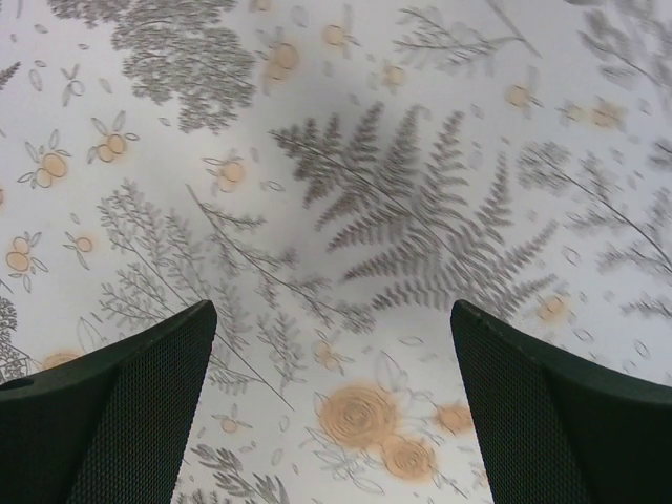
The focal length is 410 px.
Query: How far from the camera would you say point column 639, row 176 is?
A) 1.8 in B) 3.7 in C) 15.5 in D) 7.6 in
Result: D) 7.6 in
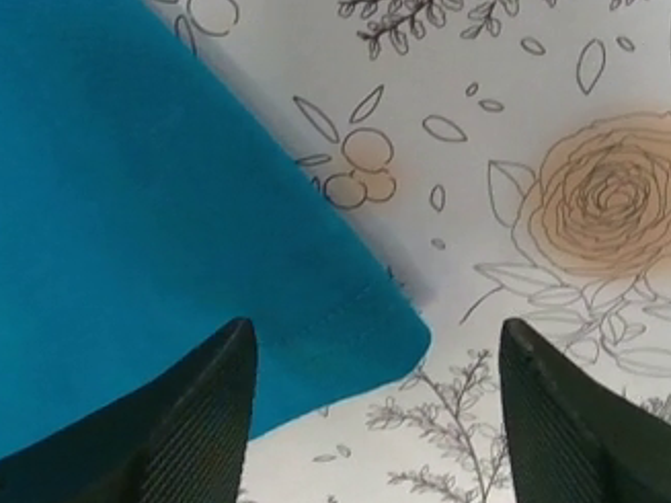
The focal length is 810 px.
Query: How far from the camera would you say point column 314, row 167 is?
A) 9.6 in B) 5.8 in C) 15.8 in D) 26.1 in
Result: B) 5.8 in
